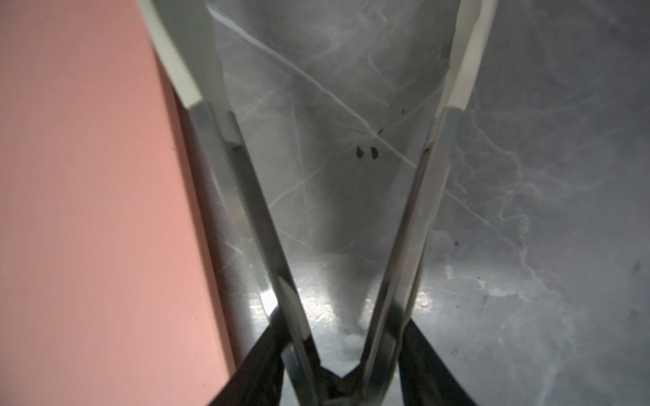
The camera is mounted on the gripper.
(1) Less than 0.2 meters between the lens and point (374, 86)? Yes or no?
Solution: yes
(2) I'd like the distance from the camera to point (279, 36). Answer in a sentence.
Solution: Looking through the camera, point (279, 36) is about 0.112 meters away.
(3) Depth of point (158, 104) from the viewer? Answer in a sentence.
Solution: Point (158, 104) is at a depth of 0.116 meters.
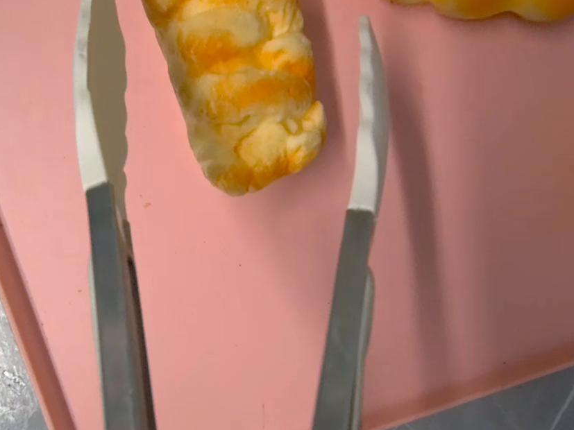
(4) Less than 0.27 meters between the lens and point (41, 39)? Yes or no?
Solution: yes
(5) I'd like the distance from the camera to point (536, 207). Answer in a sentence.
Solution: Looking through the camera, point (536, 207) is about 0.275 meters away.
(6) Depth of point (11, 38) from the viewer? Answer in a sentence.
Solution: Point (11, 38) is at a depth of 0.203 meters.
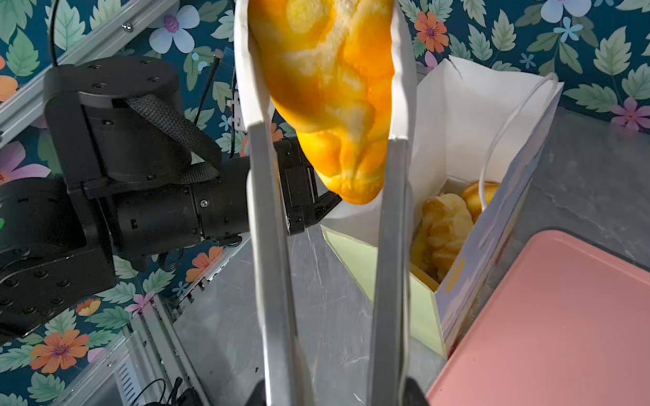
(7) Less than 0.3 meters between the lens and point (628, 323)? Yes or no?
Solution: no
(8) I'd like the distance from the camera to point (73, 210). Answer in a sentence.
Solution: Looking through the camera, point (73, 210) is about 0.227 meters away.
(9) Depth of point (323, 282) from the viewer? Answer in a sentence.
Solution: Point (323, 282) is at a depth of 0.598 meters.
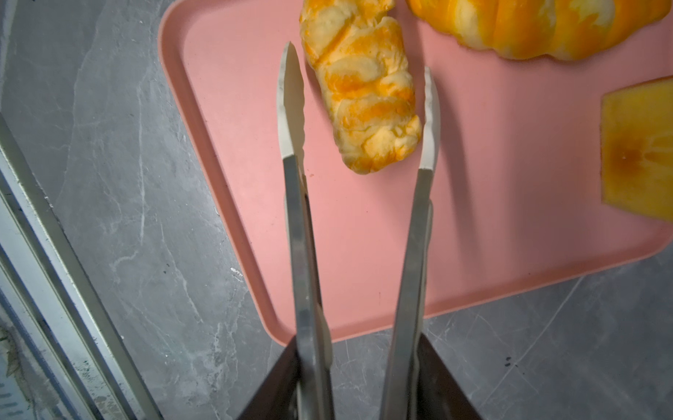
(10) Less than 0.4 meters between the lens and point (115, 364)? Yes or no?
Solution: yes
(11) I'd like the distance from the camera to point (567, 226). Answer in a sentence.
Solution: Looking through the camera, point (567, 226) is about 0.205 meters away.
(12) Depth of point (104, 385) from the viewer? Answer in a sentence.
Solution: Point (104, 385) is at a depth of 0.261 meters.
